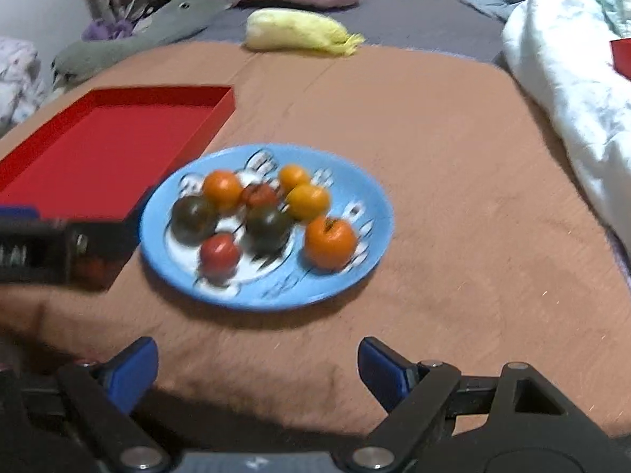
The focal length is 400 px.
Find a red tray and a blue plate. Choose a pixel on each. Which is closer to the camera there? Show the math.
Red tray: pixel (117, 141), depth ≈ 47.0 cm
Blue plate: pixel (283, 281), depth ≈ 29.3 cm
Compare the depths: 29.3 < 47.0
Answer: blue plate
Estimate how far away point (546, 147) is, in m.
0.389
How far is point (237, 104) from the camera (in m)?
0.509
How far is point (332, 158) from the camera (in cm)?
36.7
